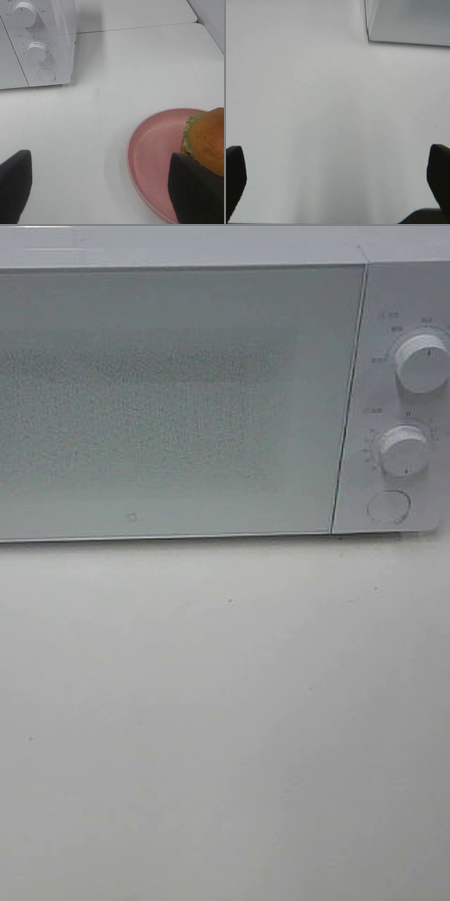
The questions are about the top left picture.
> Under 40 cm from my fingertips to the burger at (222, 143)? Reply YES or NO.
YES.
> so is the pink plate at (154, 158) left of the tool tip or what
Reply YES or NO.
NO.
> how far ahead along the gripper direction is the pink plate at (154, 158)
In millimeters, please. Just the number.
230
